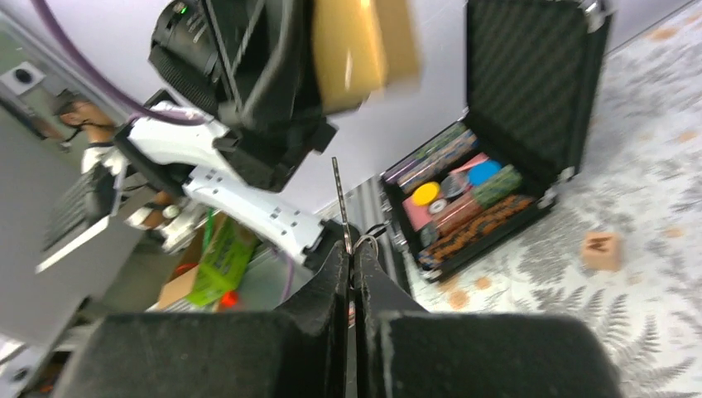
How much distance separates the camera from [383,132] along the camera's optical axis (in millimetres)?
745

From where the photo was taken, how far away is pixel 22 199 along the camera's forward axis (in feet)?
6.358

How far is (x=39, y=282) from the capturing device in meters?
1.857

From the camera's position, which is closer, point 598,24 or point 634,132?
point 598,24

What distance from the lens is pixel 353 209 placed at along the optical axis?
2.578 ft

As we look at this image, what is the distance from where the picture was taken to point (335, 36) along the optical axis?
3.43 inches

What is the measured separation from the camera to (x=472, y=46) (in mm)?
621

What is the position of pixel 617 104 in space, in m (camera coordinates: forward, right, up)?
(0.522, 0.388, 0.145)

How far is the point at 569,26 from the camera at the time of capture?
0.379m

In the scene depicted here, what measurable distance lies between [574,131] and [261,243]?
30.28 inches

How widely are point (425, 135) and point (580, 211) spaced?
36.9 centimetres

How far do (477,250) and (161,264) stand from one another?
3111mm

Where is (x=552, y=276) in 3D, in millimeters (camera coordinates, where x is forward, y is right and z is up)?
(419, 233, -86)

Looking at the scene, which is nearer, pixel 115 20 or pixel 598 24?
pixel 598 24

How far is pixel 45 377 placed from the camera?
5.480ft

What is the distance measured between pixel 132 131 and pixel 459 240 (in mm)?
435

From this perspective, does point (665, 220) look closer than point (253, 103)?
No
